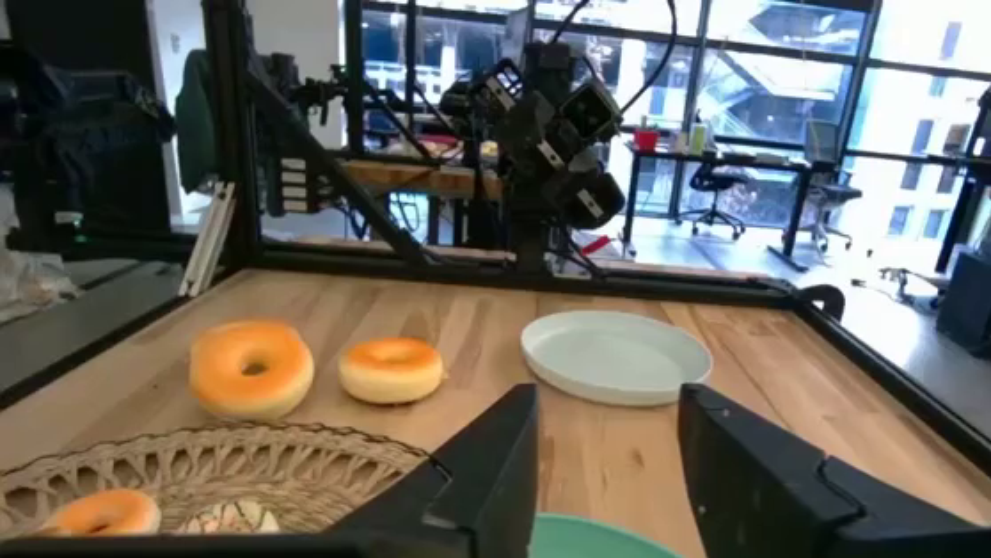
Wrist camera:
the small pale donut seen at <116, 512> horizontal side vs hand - left
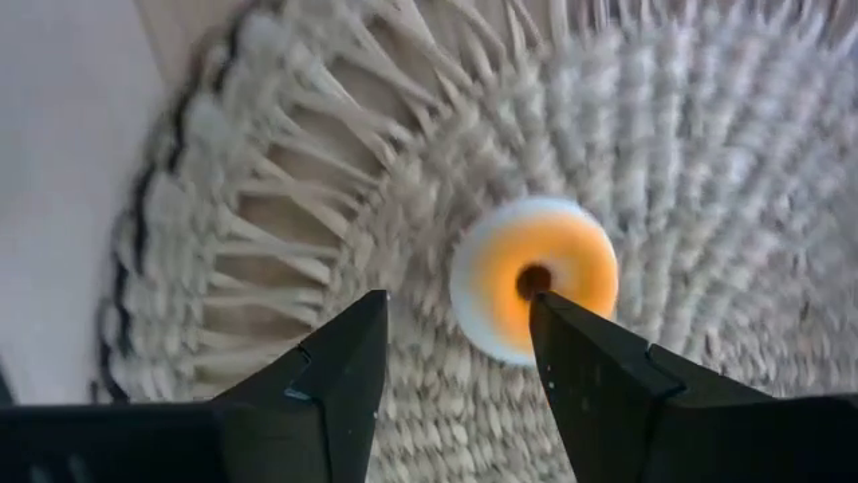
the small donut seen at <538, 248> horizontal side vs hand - right
